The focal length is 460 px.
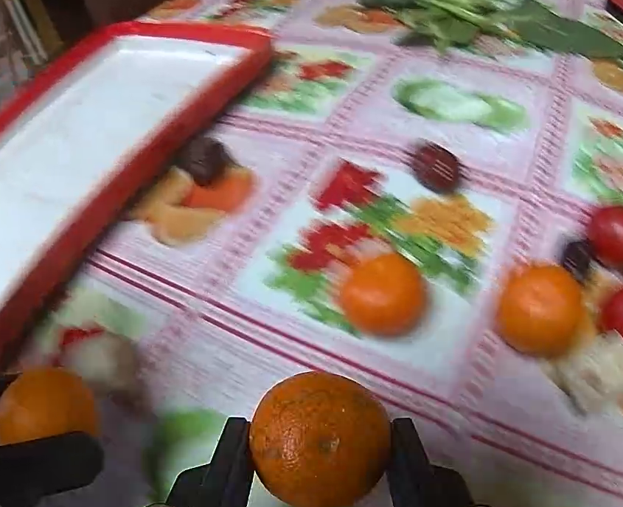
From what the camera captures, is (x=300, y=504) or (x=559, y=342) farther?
(x=559, y=342)

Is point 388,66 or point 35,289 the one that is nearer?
point 35,289

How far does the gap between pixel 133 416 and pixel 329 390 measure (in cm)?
10.6

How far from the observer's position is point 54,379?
0.119 m

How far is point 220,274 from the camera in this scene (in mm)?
207

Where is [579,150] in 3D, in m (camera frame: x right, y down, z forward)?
(0.155, -0.065, 0.228)

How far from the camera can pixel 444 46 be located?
0.307m

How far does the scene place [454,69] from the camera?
0.961 ft

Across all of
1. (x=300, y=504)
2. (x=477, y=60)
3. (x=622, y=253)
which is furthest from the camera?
(x=477, y=60)

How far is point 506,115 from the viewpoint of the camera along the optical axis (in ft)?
0.831

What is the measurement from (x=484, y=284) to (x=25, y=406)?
178mm

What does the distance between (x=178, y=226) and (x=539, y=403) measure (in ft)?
0.623

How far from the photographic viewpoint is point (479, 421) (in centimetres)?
14.8

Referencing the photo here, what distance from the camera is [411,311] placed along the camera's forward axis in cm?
16.1

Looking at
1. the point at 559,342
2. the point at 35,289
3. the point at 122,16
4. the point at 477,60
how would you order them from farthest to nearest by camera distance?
1. the point at 122,16
2. the point at 477,60
3. the point at 35,289
4. the point at 559,342

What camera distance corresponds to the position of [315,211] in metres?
0.222

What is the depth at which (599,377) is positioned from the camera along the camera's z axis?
0.126m

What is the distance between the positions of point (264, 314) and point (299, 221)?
0.173 feet

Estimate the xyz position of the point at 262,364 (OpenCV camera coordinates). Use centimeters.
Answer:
(-2.0, 4.4, 17.5)

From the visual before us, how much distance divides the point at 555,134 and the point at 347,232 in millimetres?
146

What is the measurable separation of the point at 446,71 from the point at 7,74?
357.3 cm

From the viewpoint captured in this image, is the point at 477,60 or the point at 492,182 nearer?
the point at 492,182

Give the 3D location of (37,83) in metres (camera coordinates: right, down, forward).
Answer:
(-0.244, -0.162, 0.337)
